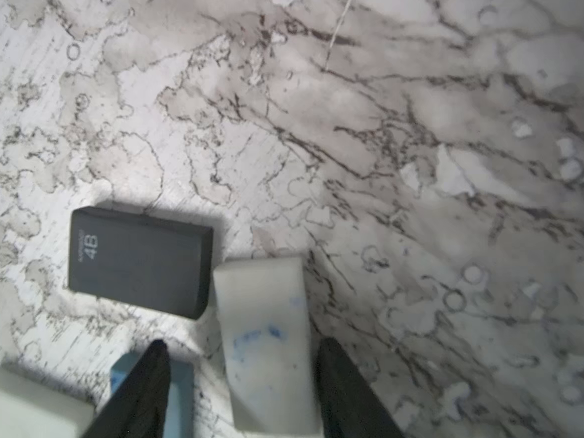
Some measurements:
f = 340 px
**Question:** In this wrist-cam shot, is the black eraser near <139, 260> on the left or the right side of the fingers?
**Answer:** Left

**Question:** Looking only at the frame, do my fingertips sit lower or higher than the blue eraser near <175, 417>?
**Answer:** Higher

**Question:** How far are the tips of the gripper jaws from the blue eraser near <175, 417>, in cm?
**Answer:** Around 3.0cm

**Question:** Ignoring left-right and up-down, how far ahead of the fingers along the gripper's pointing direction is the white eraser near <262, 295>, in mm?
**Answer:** Around 6mm

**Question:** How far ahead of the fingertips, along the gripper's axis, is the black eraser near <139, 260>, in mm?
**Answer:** Around 18mm

